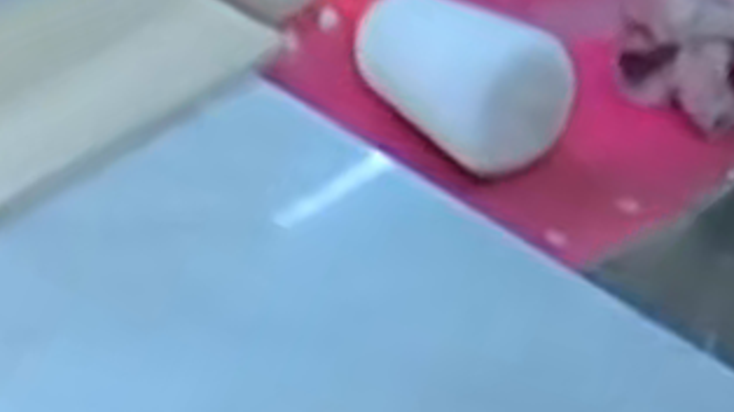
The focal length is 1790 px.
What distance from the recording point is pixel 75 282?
690mm

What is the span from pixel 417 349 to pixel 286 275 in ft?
0.21

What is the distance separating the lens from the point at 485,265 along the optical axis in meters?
0.70

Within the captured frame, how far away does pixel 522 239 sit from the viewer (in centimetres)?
72.7

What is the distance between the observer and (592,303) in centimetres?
69.2

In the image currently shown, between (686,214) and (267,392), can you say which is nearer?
(267,392)

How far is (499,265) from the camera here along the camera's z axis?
0.71m

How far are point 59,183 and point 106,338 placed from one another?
0.10 meters

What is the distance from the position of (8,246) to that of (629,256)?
0.25 meters

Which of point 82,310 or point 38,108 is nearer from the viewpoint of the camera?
point 82,310

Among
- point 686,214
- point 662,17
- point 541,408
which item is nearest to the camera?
point 541,408

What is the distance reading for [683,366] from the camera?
660 millimetres

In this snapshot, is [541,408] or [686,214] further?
[686,214]

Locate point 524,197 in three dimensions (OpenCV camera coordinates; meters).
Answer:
(0.067, -0.004, 0.765)

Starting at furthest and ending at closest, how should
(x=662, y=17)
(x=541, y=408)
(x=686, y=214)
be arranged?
(x=662, y=17), (x=686, y=214), (x=541, y=408)

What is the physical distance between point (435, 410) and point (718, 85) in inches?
9.23

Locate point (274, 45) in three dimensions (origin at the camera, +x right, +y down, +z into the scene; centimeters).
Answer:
(-4.4, -7.6, 84.9)

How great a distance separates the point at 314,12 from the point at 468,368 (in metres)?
0.27

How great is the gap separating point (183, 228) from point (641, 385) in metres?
0.19

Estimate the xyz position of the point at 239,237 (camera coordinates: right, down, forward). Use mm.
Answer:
(-50, 12, 711)

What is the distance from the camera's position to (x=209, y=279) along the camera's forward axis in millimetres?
694

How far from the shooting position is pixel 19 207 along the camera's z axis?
28.87 inches

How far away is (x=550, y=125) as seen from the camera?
76.1 cm
